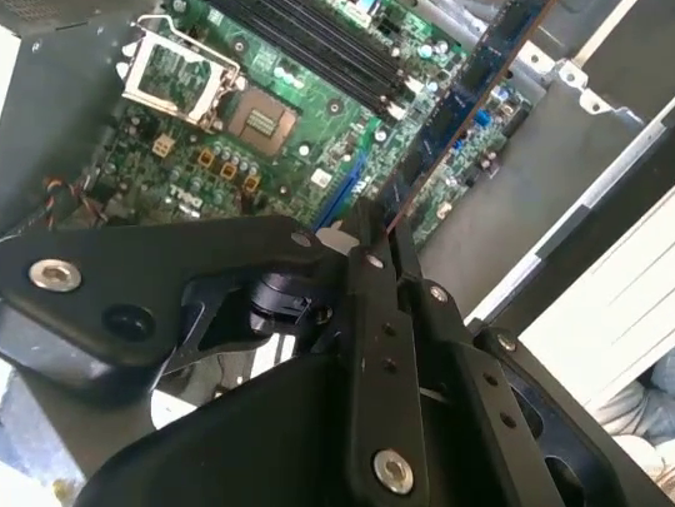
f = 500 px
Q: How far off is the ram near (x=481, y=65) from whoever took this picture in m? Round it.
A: 0.14
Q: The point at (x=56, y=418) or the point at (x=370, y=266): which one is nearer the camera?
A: point at (x=56, y=418)
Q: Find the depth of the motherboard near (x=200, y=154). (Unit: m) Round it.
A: 0.37
